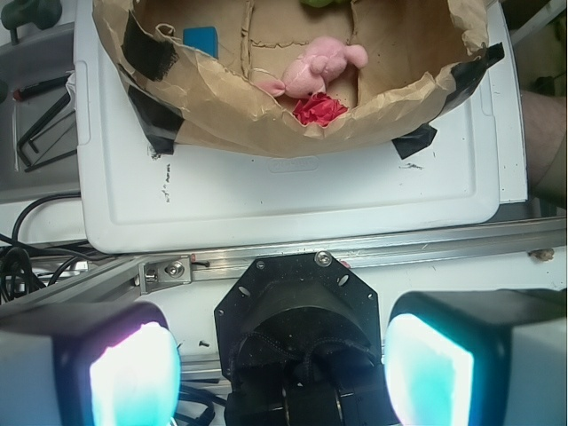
Measured point to point, the surface at x=394, y=24 and the metal rail at x=373, y=253 are 23 cm apart.
The z-distance from the camera to the white moulded plastic tray at x=293, y=200 is 28 cm.
The camera is separated from the metal rail at x=373, y=253 by 29 cm.
From the surface at x=131, y=140 to the white moulded plastic tray at x=293, y=200 it is 17 cm.
From where the picture was taken, the surface at x=394, y=24 is about 28 cm away.
Measured from the camera, the surface at x=420, y=185 is 28 cm away.
A straight line from the surface at x=428, y=61 to the surface at x=420, y=185 would be 12 cm long.
